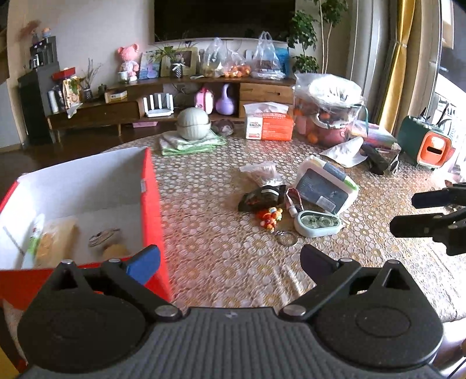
[request] Dragging the mouse pointer from the pale yellow packet near (55, 239) to the orange toy keychain in this image, which way would it move, right or left?
[reply] right
[request] Taking min over x of the image's centre point and the big plastic-covered tub near (329, 111), which would be picked, the centre or the object?
[reply] the centre
[request] Which image half, right or left, should the arm drop a lid in so it is on the other side from the part of the big plastic-covered tub near (329, 111)?
[reply] left
